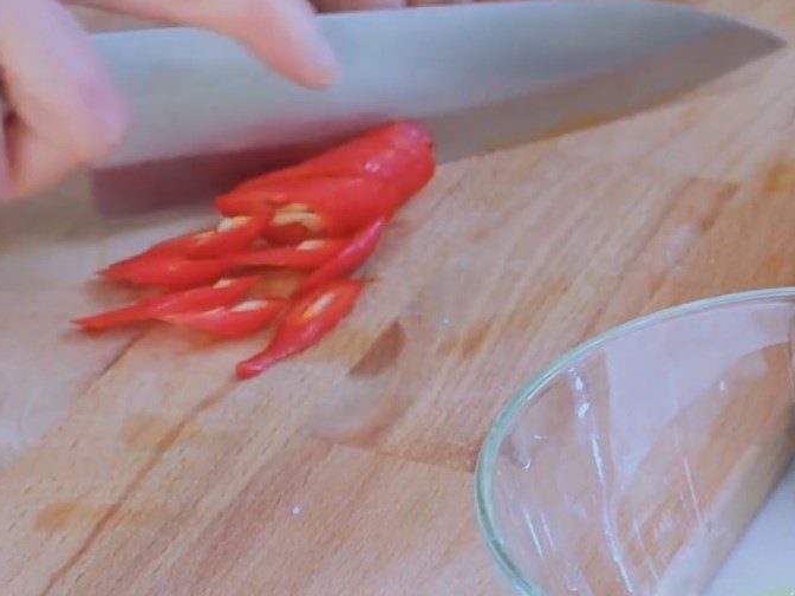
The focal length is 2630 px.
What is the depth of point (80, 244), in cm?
69.3
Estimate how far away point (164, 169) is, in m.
0.70
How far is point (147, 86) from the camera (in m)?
0.68
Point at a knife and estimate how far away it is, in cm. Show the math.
Pixel: (399, 79)
Opposite edges: (92, 174), (773, 37)
Size in pixels = √((773 - 92)² + (174 - 37)²) = 695 px
Real size ≈ 18.5 cm
Depth = focal length · real size / size in pixels = 2630 · 18.5 / 695 = 70.0 cm
